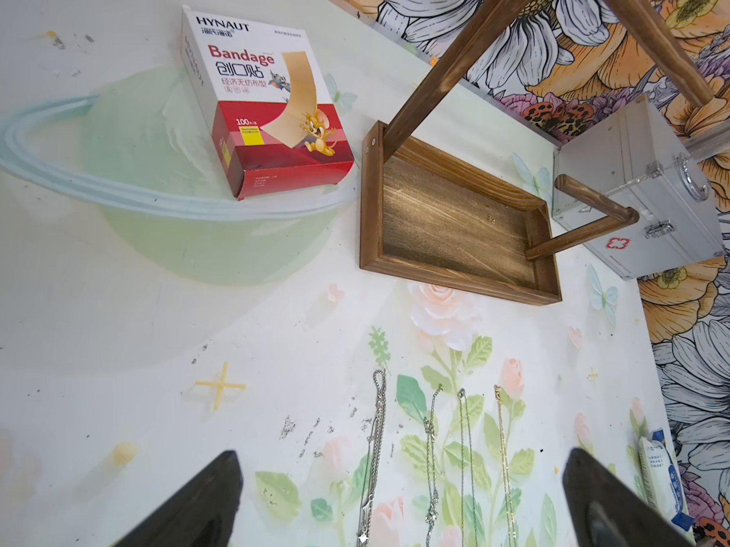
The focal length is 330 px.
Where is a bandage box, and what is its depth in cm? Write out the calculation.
Location: (265, 101)
Endpoints: (204, 117), (320, 73)
Apparent span = sqrt((320 - 204)^2 + (117 - 73)^2) = 124 px
Physical span: about 11.1 cm
Distance = focal length * physical span / apparent span = 330 * 11.1 / 124 = 29.5 cm
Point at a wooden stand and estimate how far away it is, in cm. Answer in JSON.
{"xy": [454, 229], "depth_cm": 43.1}
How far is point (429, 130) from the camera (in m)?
0.455
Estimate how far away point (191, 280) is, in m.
0.255
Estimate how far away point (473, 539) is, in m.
0.336
